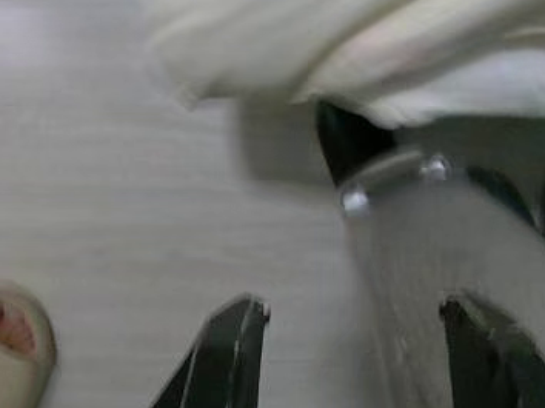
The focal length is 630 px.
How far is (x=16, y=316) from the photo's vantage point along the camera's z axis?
664 millimetres

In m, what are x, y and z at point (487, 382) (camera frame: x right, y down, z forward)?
(0.031, 0.026, 0.088)

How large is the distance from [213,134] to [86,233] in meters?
0.172

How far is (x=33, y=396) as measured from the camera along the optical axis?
67.1cm

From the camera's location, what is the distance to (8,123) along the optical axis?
68.3 centimetres

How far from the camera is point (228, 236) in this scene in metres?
0.663

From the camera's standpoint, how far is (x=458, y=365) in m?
0.102

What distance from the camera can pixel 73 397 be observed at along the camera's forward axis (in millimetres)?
693

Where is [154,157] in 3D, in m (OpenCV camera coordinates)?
(-0.121, -0.047, 0.666)

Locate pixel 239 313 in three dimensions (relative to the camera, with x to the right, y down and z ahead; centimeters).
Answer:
(-0.5, 1.8, 10.2)

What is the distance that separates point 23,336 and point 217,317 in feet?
2.045

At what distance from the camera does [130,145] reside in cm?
67.0

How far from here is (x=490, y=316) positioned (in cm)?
9.4

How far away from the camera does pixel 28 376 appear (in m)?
0.665
